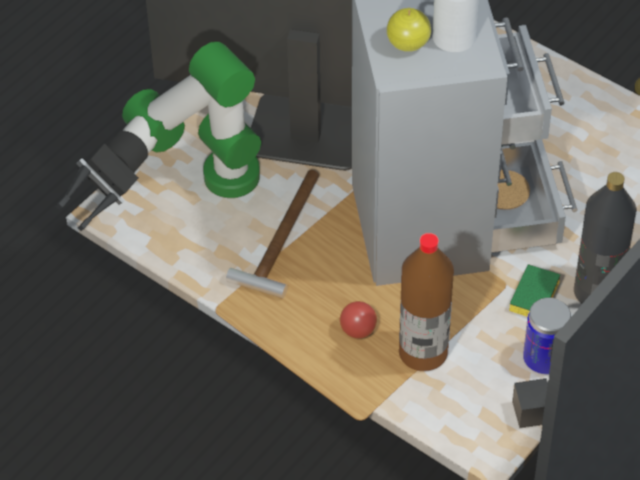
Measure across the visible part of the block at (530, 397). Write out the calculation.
True size ≈ 7.9 cm
Edge pixels: (530, 380), (530, 426)
Size in pixels = 426 - 380 = 46 px
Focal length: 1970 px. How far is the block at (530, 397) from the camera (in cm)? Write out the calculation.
Distance = focal length × true size / size in pixels = 1970 × 7.9 / 46 = 338.3 cm
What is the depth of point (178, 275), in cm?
359.3
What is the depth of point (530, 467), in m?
4.291
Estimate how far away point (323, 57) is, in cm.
363.5
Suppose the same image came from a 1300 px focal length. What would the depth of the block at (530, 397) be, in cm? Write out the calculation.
Distance = focal length × true size / size in pixels = 1300 × 7.9 / 46 = 223.3 cm
